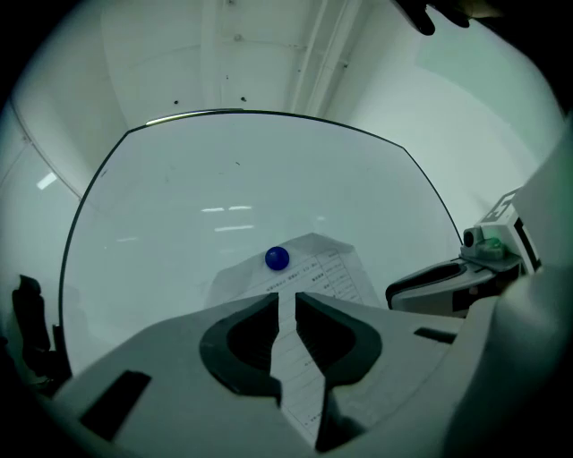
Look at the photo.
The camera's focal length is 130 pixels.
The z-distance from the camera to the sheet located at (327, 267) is 17 centimeters.
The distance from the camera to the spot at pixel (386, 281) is 18 centimeters.
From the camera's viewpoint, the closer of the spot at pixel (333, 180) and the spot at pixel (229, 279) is the spot at pixel (229, 279).
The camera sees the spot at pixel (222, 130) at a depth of 26 centimeters.
